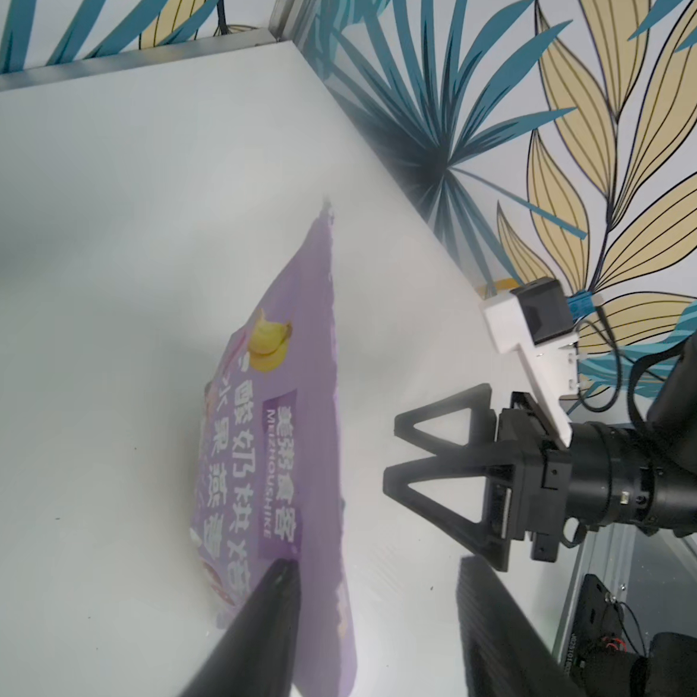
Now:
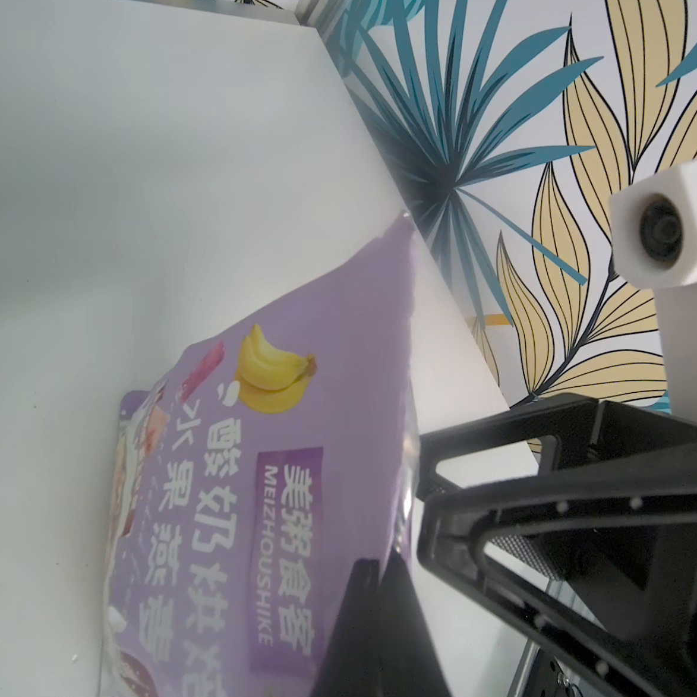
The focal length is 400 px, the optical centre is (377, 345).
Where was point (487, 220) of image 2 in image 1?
[483, 193]
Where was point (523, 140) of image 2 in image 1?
[507, 112]
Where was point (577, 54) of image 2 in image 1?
[547, 21]
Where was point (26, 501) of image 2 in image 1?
[147, 523]
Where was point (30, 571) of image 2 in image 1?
[162, 576]
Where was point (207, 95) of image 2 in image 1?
[210, 140]
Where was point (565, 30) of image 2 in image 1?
[532, 0]
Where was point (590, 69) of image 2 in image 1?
[562, 34]
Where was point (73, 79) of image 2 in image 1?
[99, 160]
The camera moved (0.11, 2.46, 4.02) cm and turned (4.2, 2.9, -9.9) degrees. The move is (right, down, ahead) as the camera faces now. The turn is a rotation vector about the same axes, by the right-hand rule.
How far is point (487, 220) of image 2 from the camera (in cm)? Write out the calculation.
In image 1: (483, 193)
Lens distortion: small, but non-square pixels can throw off triangulation
Estimated depth: about 51.6 cm
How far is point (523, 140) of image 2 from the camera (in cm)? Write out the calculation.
In image 1: (507, 112)
Lens distortion: small, but non-square pixels can throw off triangulation
Estimated depth: about 45.4 cm
